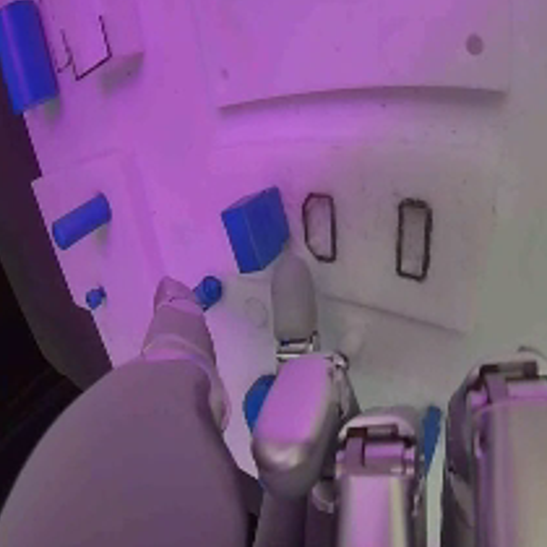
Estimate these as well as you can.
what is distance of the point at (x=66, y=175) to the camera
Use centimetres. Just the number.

21.9

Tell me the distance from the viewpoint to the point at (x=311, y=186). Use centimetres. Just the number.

13.6

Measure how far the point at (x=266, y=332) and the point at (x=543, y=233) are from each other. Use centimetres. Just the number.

13.3

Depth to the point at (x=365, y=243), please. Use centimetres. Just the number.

13.1

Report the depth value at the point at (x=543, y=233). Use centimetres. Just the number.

10.1

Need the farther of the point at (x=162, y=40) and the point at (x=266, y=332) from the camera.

point at (x=266, y=332)

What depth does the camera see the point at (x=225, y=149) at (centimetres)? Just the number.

15.5

